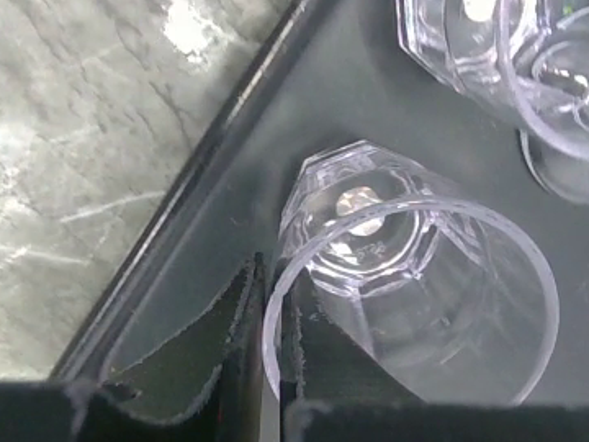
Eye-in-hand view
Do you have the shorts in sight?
no

